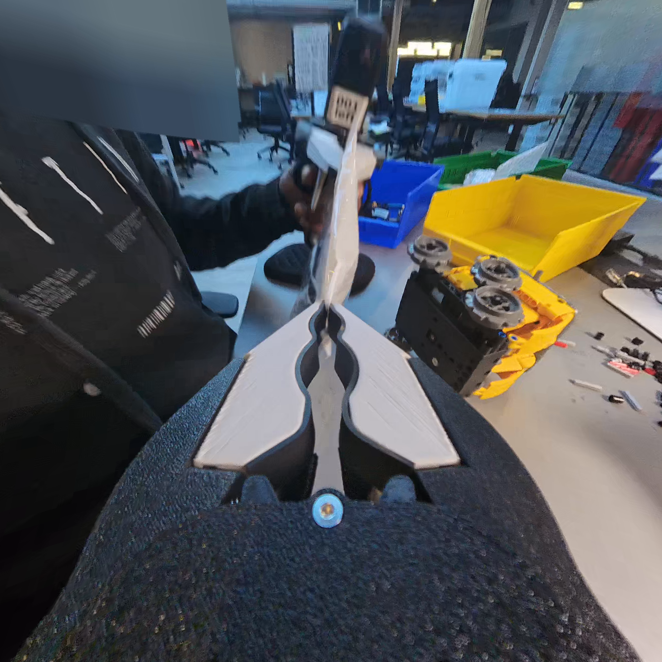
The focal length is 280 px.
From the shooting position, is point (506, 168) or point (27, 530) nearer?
point (27, 530)

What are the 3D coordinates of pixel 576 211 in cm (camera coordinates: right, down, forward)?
(47.5, -23.2, 53.7)

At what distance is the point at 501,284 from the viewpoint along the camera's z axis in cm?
21.5

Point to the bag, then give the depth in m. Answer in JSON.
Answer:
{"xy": [340, 233], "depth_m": 0.144}

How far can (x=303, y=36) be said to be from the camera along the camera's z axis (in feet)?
5.93

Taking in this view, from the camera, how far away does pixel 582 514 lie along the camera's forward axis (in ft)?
0.67

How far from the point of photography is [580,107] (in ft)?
13.43

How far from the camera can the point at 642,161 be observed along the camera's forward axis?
3.41 m

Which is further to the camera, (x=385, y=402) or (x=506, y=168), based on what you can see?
(x=506, y=168)

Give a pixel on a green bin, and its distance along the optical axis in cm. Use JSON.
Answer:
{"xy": [465, 164], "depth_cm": 79.7}

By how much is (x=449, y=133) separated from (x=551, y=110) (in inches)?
104.06

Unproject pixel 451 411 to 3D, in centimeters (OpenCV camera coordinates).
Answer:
(3.3, 2.2, 7.6)

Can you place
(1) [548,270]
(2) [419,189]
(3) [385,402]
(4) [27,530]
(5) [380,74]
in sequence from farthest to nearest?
(2) [419,189] > (1) [548,270] > (5) [380,74] > (4) [27,530] > (3) [385,402]

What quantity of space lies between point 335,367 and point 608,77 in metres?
6.07

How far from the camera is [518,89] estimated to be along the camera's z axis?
4.87 metres

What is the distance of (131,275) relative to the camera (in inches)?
8.72

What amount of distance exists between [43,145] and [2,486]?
208 mm

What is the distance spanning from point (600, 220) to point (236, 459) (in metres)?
0.56

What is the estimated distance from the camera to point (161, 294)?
0.25m

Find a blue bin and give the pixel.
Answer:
(397,200)
